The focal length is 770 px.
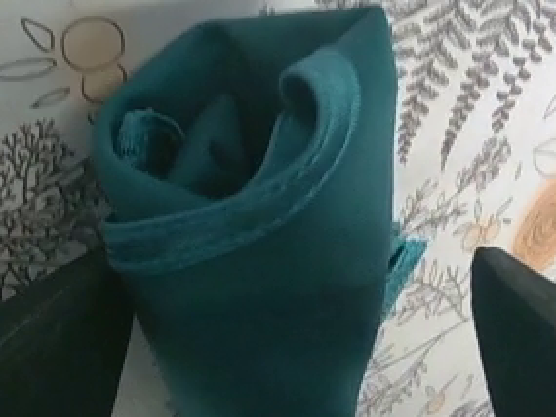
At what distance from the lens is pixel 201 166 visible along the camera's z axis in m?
0.130

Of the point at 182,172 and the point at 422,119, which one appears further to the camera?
the point at 422,119

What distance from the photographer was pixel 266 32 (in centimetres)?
12.9

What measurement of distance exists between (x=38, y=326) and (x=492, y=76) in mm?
143

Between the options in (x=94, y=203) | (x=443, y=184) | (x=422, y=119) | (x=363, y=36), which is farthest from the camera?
(x=443, y=184)

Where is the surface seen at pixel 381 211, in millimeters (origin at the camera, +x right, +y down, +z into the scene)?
(18, 0, 133)

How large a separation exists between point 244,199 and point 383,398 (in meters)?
0.159

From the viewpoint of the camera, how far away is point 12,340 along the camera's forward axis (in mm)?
98

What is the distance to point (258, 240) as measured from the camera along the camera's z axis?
119 millimetres

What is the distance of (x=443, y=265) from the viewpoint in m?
0.237

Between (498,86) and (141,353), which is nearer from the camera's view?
(141,353)

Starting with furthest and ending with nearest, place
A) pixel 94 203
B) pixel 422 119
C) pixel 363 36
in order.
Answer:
pixel 422 119
pixel 94 203
pixel 363 36

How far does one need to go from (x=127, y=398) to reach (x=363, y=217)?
0.080 m

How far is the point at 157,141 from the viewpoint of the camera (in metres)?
0.133

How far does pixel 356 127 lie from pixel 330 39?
0.052ft

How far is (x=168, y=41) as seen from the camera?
13.5 cm

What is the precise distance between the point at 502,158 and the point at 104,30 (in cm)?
14.0

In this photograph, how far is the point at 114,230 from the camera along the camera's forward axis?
124mm

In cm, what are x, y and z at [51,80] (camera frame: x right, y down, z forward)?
(-3.7, -2.1, 12.5)

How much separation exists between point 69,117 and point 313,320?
0.178 ft

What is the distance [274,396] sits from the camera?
14.3 cm

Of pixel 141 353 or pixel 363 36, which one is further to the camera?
pixel 141 353

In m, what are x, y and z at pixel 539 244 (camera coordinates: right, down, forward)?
(0.094, 0.013, 0.272)
